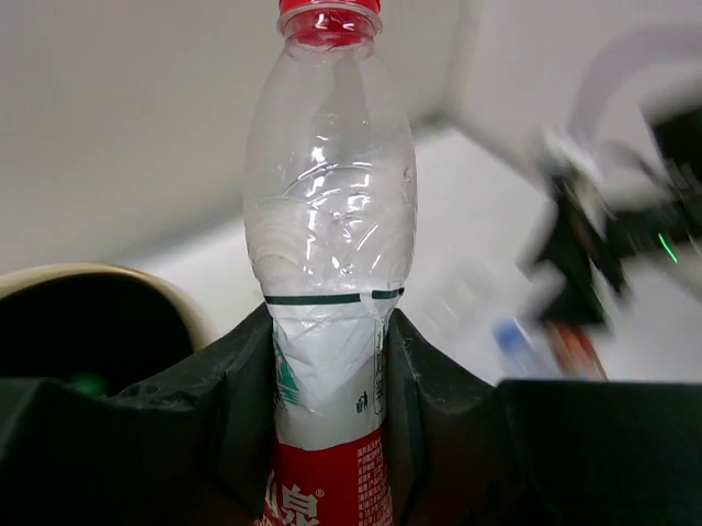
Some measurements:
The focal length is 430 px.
What is the depth value of the red-capped bottle at (328, 197)? Use a full sentence.
The depth of the red-capped bottle at (328, 197) is 12.5 centimeters.
In three-dimensional space, how far apart are point (103, 231) and the red-capped bottle at (328, 197)? Use a full sentence.
A string stretched from point (103, 231) to the red-capped bottle at (328, 197) would measure 62.2 centimeters.
Point (697, 213) to point (523, 237), how far? Use a full sentence.
The estimated distance from point (523, 237) to point (697, 213) is 37.5 centimeters.
Could you estimate how far point (32, 213) is from the camera? Use a full sentence.
Seen from the camera, point (32, 213) lies at a depth of 55.1 centimeters.
Compute the depth of point (301, 48) in camera coordinates. Use a full sentence.
From the lens, point (301, 48) is about 13.9 centimeters away.
What is the depth value of point (103, 231)? Use a full sentence.
Seen from the camera, point (103, 231) lies at a depth of 63.2 centimeters.
Tell me how far into the scene point (697, 213) sits, measured from the camera. Use a full sentence.
Measured from the camera, point (697, 213) is 32.0 centimeters away.
